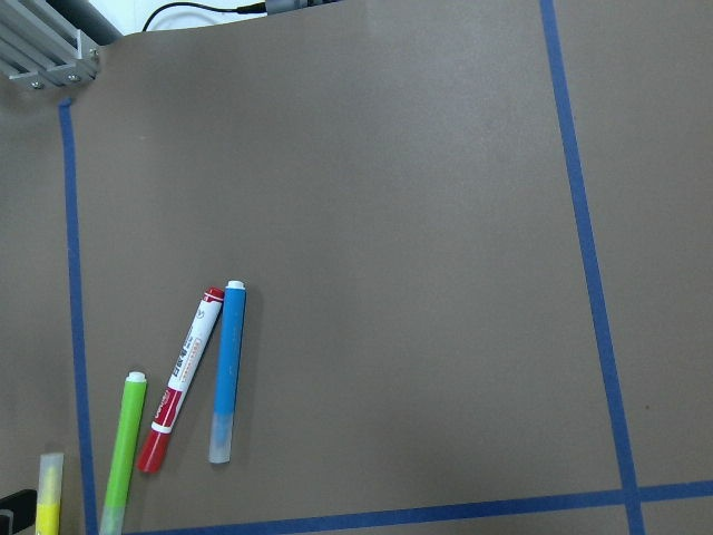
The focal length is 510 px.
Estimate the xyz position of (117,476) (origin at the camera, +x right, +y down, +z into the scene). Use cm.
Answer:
(-17.9, 15.7, 38.3)

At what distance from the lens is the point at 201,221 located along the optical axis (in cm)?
41.1

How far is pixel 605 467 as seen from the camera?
355 millimetres

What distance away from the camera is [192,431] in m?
0.392

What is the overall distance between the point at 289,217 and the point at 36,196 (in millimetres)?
219

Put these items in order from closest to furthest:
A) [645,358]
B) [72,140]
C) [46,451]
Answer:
[645,358], [46,451], [72,140]

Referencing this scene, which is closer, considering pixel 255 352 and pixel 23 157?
pixel 255 352

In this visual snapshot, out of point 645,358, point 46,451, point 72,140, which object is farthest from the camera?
point 72,140

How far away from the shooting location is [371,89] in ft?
1.338

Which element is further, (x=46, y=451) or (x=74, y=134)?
(x=74, y=134)

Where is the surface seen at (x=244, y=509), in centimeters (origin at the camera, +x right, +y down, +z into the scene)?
(-8.3, 18.1, 38.0)

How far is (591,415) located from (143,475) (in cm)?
33.4

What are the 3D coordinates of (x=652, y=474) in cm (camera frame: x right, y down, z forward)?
(20.2, 14.3, 35.1)

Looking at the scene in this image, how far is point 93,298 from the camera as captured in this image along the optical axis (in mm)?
414

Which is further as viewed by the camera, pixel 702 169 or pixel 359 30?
pixel 359 30

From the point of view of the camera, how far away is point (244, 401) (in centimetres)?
39.0

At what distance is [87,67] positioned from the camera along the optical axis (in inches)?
16.65

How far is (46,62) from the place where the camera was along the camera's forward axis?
407 mm

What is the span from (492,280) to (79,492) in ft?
1.168

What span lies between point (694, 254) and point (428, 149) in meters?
0.205

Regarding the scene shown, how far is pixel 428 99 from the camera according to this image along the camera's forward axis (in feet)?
1.317

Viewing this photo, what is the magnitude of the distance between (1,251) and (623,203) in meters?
0.496

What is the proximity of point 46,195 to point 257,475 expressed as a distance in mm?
288
